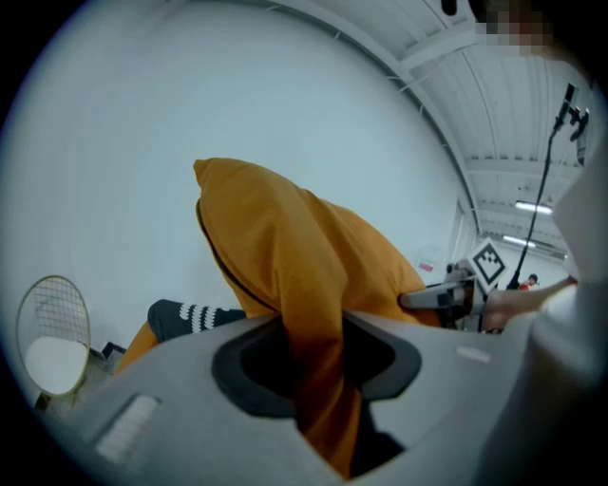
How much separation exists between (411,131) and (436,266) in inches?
58.61

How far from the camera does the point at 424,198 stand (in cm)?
131.0

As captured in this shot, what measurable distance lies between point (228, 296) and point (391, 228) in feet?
4.223

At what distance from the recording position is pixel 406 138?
99.9 centimetres

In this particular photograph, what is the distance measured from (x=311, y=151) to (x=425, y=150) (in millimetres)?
1483

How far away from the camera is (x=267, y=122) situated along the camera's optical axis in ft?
1.937

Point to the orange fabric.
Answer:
[313, 361]

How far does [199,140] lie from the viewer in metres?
0.489

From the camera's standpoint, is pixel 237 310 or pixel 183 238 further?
pixel 237 310

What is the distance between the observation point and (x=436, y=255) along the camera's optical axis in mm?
1384

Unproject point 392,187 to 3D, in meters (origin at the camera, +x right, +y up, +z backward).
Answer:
(0.680, 0.446, -1.019)

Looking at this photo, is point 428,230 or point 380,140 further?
point 428,230

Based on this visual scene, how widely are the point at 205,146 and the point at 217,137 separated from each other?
0.232 ft

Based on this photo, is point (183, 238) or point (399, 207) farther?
point (399, 207)

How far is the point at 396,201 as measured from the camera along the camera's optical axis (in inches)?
42.28

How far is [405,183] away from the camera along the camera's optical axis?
3.591 feet

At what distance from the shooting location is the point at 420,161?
116.5cm

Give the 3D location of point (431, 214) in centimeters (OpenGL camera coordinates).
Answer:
(155.3, 36.1, -146.4)
